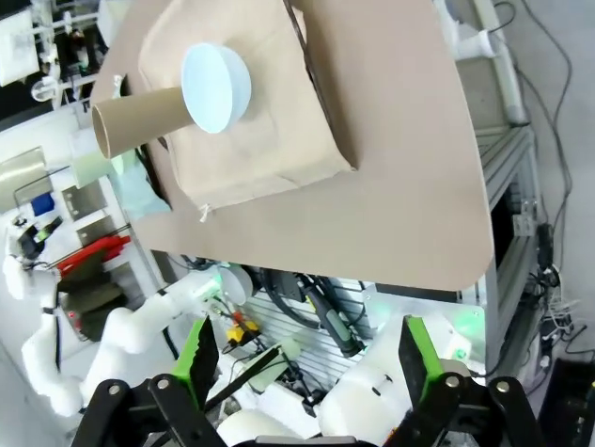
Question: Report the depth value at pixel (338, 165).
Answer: around 14.0in

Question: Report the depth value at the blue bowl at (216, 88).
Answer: around 14.8in

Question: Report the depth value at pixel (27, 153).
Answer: around 123.0in

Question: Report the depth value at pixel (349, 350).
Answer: around 26.7in

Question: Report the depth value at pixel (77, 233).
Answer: around 144.1in

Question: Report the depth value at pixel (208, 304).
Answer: around 43.3in

